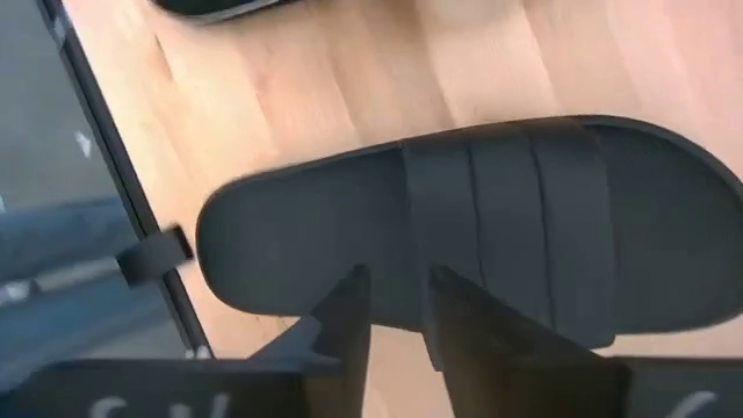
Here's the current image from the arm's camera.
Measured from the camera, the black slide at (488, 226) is 143 millimeters away.
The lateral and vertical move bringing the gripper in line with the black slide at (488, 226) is 35 millimeters right and 0 millimeters up.
